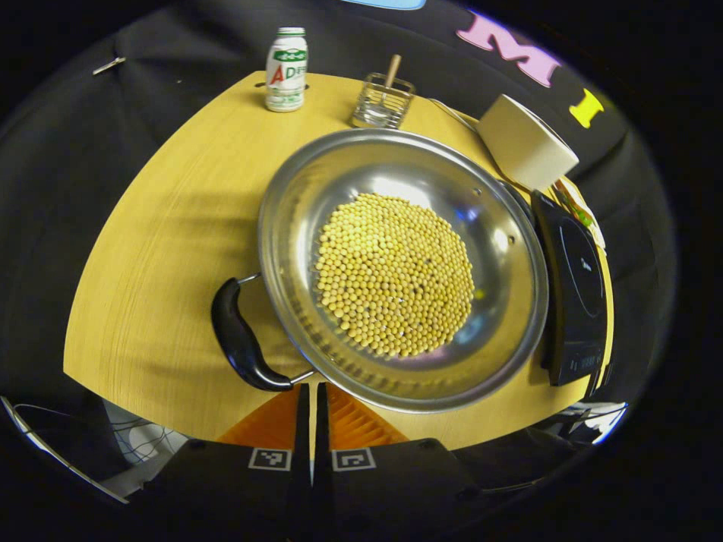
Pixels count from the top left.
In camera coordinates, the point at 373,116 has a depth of 12.1 in.
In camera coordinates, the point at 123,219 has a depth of 6.8 in.
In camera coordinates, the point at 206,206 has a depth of 8.4 in.
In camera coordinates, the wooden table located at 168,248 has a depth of 7.2 in.
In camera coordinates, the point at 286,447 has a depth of 2.6 in.
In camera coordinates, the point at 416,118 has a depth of 16.4 in.
